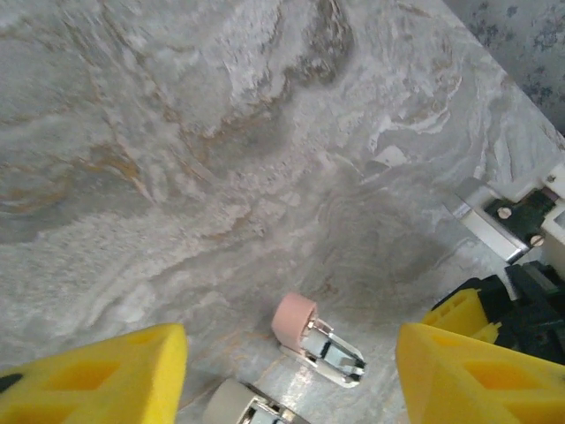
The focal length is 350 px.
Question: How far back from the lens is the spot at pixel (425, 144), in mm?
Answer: 331

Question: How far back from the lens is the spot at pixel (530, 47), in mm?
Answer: 450

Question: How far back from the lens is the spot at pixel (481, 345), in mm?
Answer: 74

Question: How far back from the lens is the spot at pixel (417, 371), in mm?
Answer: 80

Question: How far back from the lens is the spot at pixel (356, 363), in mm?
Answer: 230

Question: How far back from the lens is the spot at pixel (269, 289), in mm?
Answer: 237

